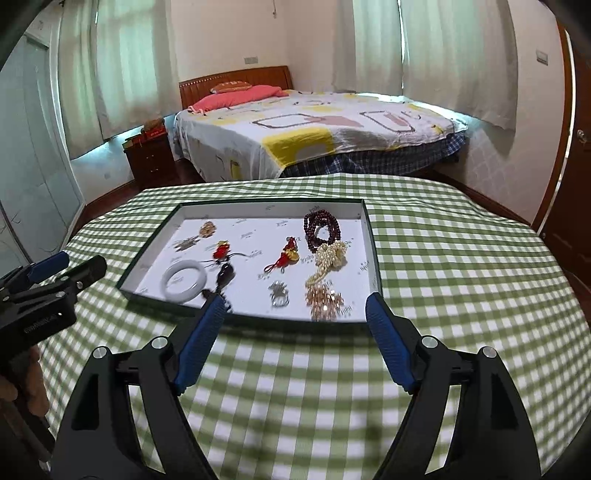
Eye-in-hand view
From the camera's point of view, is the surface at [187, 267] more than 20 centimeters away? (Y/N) Y
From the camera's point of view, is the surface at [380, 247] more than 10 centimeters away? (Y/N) Y
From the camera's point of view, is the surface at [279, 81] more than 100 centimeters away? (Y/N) Y
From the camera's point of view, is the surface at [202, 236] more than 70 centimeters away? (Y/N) N
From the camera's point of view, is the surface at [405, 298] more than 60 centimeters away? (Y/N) N
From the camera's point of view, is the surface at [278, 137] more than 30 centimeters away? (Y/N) Y
